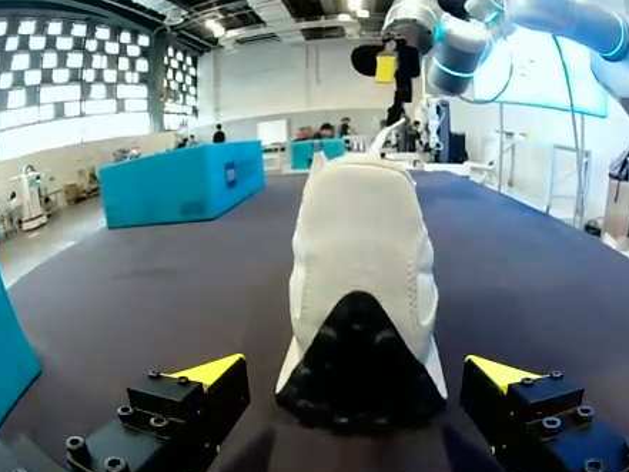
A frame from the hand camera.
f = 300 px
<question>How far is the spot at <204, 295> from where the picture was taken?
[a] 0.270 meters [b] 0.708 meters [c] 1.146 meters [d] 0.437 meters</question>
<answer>[a]</answer>
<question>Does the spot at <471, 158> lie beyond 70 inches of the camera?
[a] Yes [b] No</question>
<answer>[a]</answer>
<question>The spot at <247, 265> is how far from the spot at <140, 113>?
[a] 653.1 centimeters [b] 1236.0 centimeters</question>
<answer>[a]</answer>
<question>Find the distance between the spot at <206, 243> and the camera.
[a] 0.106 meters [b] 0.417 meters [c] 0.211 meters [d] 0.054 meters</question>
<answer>[b]</answer>
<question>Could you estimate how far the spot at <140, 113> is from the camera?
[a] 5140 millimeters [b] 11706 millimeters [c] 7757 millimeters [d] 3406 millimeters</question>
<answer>[a]</answer>
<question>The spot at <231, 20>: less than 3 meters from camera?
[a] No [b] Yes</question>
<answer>[a]</answer>
